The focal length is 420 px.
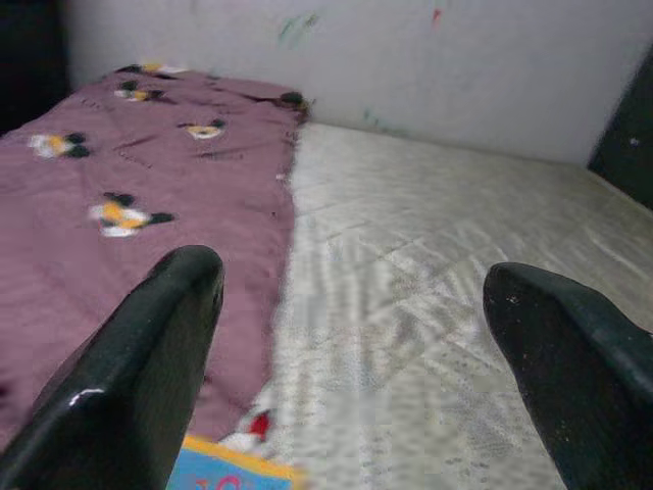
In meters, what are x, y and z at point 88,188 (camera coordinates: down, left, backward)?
(-0.101, 0.429, -0.739)

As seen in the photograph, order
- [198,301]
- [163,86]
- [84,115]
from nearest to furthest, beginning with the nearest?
1. [198,301]
2. [84,115]
3. [163,86]

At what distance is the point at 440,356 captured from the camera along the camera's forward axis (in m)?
0.571

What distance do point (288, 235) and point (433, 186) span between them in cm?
52.1

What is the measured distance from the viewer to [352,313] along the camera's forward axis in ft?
2.015

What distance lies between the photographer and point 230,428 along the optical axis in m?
0.411

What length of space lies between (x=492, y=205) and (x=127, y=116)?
957 millimetres

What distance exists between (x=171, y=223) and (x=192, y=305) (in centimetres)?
66.3

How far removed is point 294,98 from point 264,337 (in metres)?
0.956

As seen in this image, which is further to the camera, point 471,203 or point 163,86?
point 163,86

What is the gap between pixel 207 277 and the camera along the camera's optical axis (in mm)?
89

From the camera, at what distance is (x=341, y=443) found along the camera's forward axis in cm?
43.7

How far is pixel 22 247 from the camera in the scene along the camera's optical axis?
576 millimetres

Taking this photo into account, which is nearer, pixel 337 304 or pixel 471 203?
pixel 337 304

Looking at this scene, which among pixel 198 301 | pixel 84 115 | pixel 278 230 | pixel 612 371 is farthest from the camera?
pixel 84 115

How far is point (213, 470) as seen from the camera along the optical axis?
369 millimetres

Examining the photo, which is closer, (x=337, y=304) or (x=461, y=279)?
(x=337, y=304)

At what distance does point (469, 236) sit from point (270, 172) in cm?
45.8

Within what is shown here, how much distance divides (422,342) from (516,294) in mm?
527

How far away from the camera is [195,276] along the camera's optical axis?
0.084 meters

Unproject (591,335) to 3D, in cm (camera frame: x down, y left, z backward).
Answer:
(1.5, -4.2, -6.6)

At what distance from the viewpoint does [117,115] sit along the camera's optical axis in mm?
1033

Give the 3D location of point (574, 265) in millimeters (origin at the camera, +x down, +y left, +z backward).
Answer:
(45, -521, -869)
